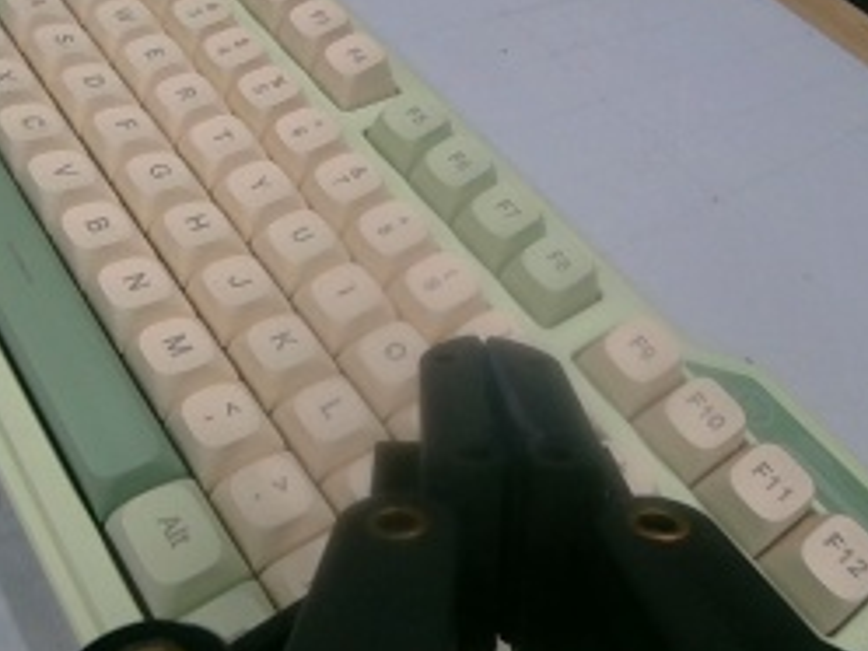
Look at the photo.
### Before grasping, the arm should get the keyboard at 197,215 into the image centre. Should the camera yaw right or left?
left

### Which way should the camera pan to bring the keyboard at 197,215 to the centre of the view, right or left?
left

